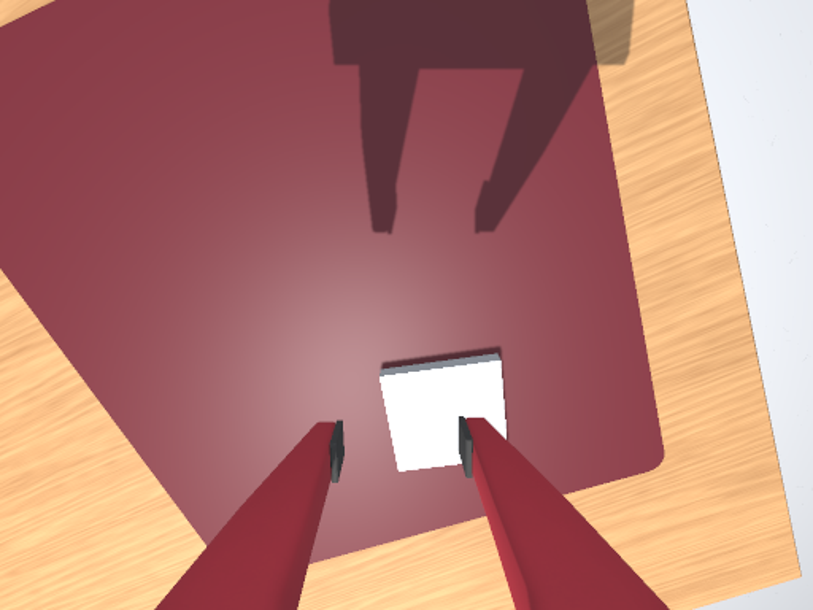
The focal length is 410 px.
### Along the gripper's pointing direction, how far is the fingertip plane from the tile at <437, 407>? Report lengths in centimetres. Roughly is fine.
~10 centimeters.

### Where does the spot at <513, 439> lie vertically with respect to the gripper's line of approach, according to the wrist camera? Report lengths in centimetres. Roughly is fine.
6 centimeters down.

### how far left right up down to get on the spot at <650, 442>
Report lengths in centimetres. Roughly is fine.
18 centimeters right, 7 centimeters down.

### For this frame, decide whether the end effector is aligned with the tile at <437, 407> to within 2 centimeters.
No.

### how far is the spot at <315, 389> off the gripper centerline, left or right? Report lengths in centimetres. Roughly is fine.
6 centimeters left.

